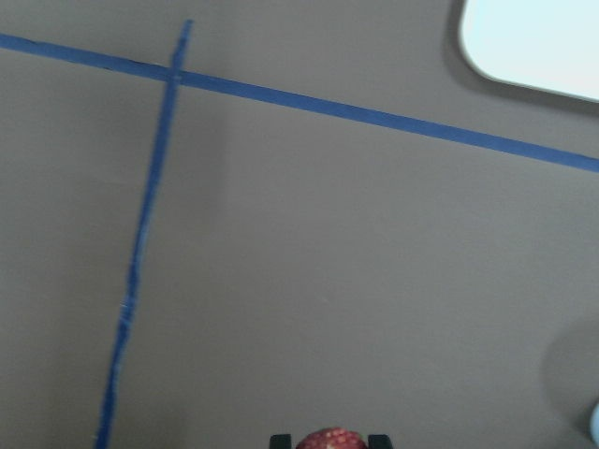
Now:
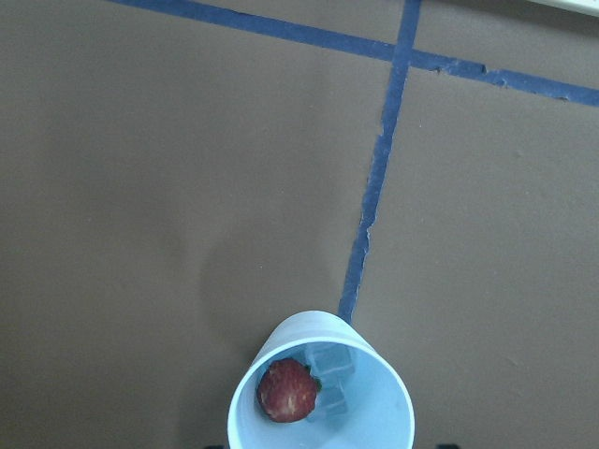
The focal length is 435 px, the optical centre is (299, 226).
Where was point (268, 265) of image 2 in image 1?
out of view
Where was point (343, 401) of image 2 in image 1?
out of view
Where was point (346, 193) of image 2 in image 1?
out of view
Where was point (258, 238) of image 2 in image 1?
out of view
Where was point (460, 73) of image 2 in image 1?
out of view
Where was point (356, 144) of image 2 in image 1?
out of view
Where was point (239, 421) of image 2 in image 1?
out of view
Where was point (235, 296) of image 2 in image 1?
out of view
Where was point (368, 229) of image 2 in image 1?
out of view
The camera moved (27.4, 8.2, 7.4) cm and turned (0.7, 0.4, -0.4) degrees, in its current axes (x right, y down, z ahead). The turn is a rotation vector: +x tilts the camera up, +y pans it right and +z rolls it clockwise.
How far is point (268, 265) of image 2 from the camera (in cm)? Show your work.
Match in image 1: out of view, so can't triangulate
Depth: about 25.5 cm
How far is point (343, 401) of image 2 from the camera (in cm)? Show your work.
Match in image 1: out of view, so can't triangulate
Depth: about 24.3 cm
